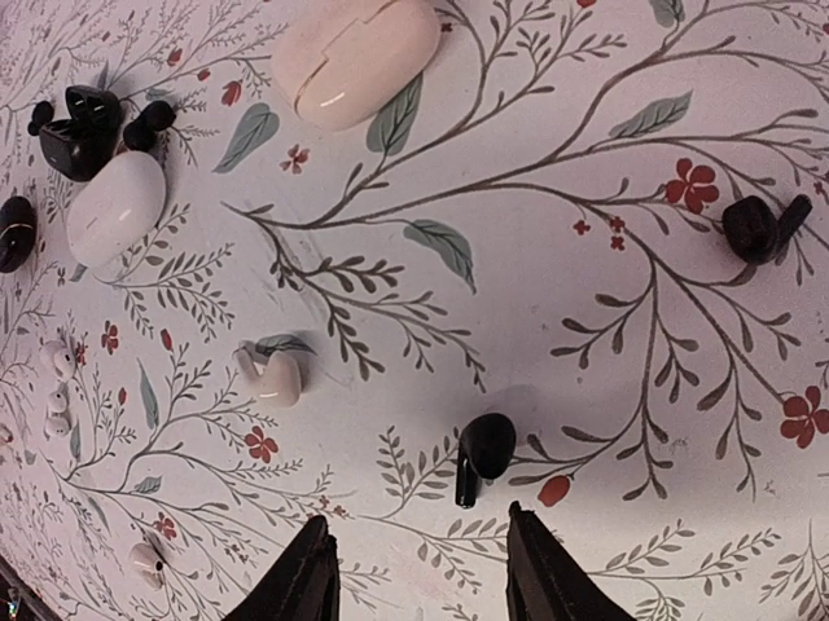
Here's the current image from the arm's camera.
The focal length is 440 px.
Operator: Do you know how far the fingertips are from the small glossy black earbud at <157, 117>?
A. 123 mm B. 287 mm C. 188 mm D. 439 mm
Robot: C. 188 mm
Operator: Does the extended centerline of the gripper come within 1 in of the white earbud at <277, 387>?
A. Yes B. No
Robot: B. No
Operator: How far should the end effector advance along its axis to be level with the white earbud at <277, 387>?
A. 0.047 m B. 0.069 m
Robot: A. 0.047 m
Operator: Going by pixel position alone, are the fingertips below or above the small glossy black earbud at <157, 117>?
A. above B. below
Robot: B. below
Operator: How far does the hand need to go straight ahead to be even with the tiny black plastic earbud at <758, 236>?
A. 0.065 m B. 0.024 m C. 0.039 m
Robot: B. 0.024 m
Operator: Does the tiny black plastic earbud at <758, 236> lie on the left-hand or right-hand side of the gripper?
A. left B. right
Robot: B. right
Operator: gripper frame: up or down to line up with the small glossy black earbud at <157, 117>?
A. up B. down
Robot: A. up
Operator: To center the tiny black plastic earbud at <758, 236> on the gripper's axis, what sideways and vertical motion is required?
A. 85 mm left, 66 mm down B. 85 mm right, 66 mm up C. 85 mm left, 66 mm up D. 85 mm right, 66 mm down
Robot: B. 85 mm right, 66 mm up
